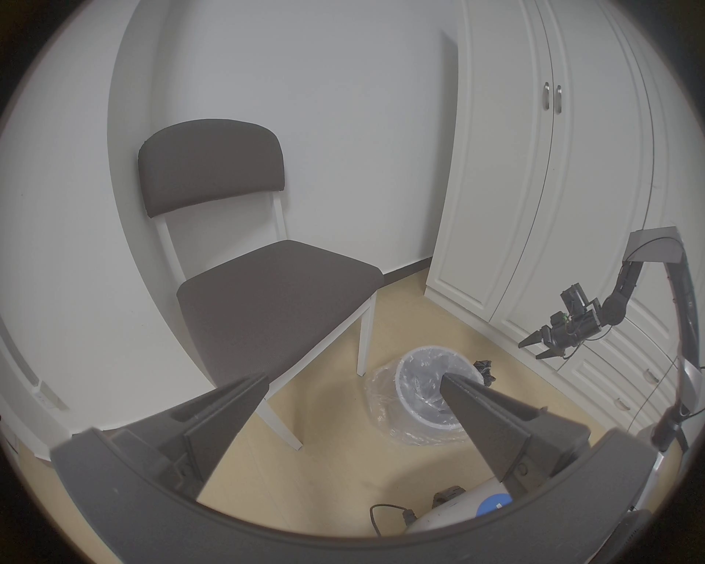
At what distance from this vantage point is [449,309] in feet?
3.211

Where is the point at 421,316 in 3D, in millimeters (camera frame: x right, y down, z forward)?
(358, 178, 954)

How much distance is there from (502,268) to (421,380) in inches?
22.63

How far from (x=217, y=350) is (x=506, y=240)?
3.055 ft

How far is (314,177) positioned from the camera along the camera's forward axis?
61.7 cm

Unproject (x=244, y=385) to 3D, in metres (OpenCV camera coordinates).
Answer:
(-0.049, 0.047, 0.073)

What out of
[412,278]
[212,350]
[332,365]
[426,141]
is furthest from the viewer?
[412,278]

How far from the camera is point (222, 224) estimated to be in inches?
19.57

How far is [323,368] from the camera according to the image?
2.218 feet

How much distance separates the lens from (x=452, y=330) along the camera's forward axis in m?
0.864

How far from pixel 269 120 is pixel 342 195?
0.379 metres

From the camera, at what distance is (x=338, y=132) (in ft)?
1.887

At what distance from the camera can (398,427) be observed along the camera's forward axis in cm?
36.6

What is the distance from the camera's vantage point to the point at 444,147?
0.918 m

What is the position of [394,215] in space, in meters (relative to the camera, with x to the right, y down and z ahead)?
(0.218, -0.351, 0.948)

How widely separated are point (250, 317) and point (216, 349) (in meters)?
0.075

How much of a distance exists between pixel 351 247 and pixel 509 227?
2.234 feet

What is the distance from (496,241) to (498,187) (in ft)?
0.711

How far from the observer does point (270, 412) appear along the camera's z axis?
0.899 ft

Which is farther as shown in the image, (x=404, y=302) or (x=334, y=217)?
(x=404, y=302)

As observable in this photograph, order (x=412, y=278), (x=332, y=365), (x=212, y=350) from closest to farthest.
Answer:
(x=212, y=350), (x=332, y=365), (x=412, y=278)

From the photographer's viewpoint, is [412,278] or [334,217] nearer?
[334,217]

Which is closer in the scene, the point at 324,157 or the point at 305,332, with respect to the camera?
the point at 305,332
